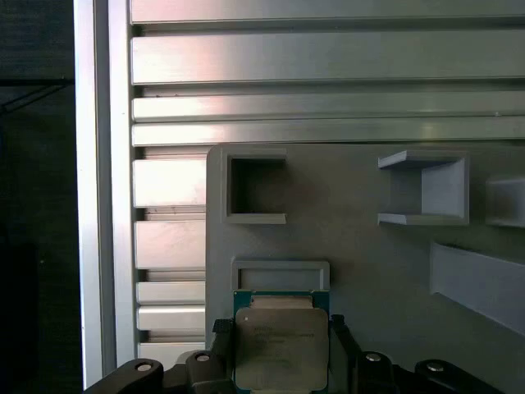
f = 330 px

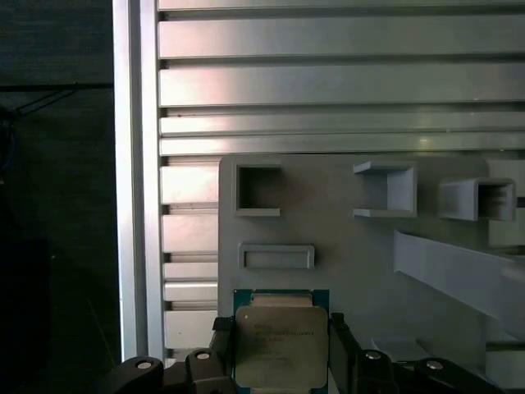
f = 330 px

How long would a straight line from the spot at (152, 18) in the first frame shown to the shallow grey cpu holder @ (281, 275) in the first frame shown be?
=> 18.3 cm.
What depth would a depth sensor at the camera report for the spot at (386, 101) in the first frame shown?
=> 21.1 cm.
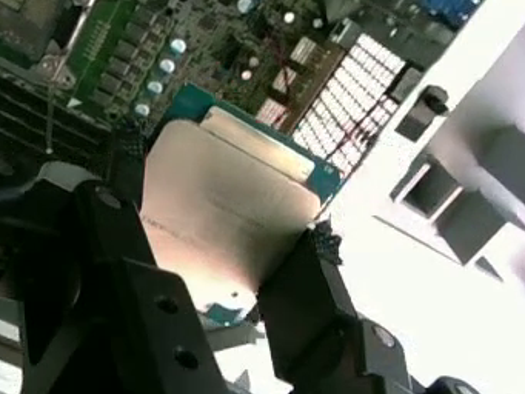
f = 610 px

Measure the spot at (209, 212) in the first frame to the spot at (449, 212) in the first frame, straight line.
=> 13.7 cm.
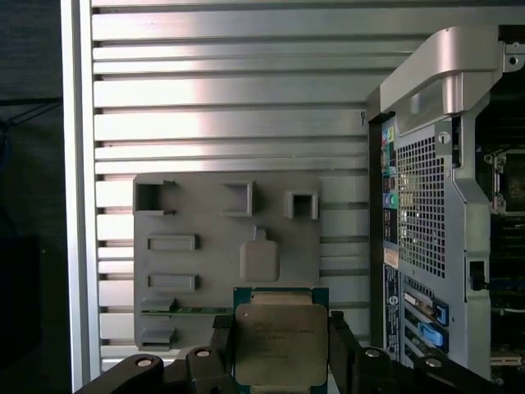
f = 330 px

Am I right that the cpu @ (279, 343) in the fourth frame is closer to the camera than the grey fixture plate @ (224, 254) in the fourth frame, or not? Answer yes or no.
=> Yes.
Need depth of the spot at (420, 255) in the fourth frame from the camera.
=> 28.4 cm.
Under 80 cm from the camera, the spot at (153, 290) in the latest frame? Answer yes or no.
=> Yes.
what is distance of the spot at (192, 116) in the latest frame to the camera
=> 38.8 cm.
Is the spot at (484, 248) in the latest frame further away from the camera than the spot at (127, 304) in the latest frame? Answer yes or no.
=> No.
